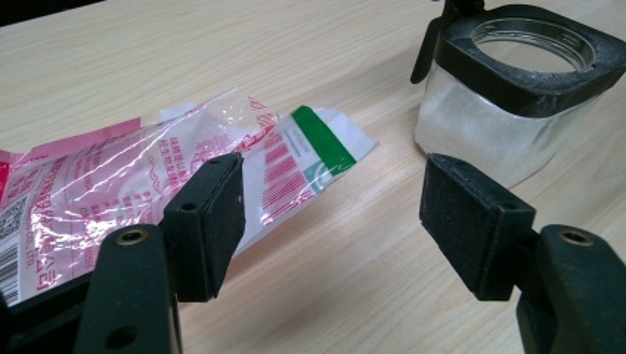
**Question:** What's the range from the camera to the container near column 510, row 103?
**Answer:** Approximately 5.8 inches

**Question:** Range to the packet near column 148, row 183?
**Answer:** Approximately 7.1 inches

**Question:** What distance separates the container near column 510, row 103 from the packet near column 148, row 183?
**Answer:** Approximately 7.5 inches

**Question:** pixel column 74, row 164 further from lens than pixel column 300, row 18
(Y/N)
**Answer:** N

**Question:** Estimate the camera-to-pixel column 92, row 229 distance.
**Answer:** Approximately 6.6 inches

